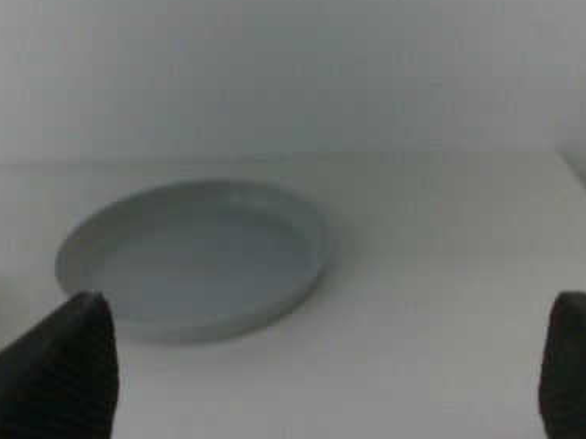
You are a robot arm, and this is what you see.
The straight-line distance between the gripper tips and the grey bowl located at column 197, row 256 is 38.7 cm.
